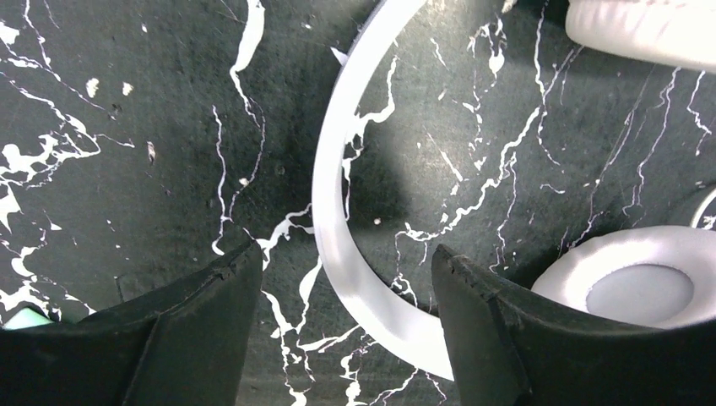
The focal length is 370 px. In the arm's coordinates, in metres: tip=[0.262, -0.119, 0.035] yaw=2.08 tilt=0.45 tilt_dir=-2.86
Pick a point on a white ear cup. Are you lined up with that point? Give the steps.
White ear cup: pixel (659, 31)
Where the gripper would land: (345, 250)
Error right in the picture ~ 0.070 m
Error up in the picture ~ 0.081 m
Picture right, in the arm's axes = (cos(yaw), sin(yaw)) = (cos(2.08), sin(2.08)) = (-0.487, 0.873)
Picture up, in the arm's axes = (-sin(yaw), cos(yaw)) = (-0.873, -0.487)
Move = error right * picture right + error up * picture up = 0.070 * (-0.487, 0.873) + 0.081 * (-0.873, -0.487) = (-0.105, 0.022) m
Target = tip + move = (0.262, -0.119) + (-0.105, 0.022) = (0.157, -0.097) m
Length of the move = sqrt((-0.105)**2 + 0.022**2) = 0.107 m
Lined up (within 0.02 m)? 0.107 >= 0.02, so no
